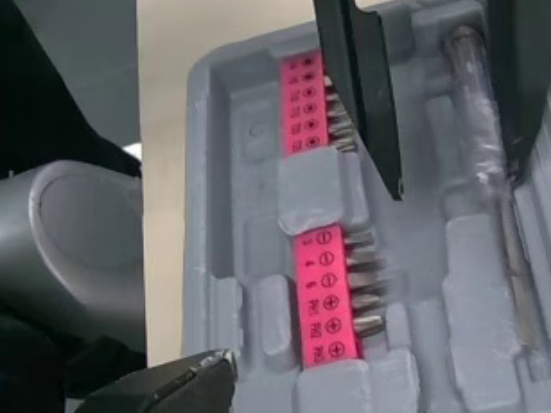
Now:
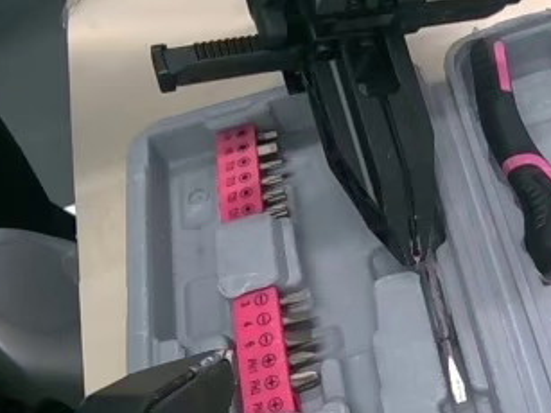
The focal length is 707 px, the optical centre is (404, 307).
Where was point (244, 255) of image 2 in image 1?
[308, 191]
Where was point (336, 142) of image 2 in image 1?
moved
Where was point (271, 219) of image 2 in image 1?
[337, 154]
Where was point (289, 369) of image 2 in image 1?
[352, 312]
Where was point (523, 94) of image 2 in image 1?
out of view
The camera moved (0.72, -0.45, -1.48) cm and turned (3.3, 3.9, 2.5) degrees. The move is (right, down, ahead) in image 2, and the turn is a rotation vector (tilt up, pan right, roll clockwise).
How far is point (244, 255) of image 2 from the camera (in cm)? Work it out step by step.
Same point in image 1: (308, 191)
Lens distortion: small
Corrected for the turn = (308, 191) rotated by (-3.3, -3.9, -2.5) degrees = (255, 237)
Parallax in y = 237 - 255 = -18 px
Pixels from centre = 237 - 307 = -70 px
Depth = (focal length × move down - pixels from centre × move ahead) / parallax = (707 × (-0.45) - (-70) × (-1.48)) / (-18) = (-318.15 - 103.6) / (-18) = -421.75 / (-18) = 23.4 cm
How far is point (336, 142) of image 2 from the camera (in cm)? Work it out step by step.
Same point in image 1: it moved, so can't triangulate
Depth by eye ≈ 21.6 cm
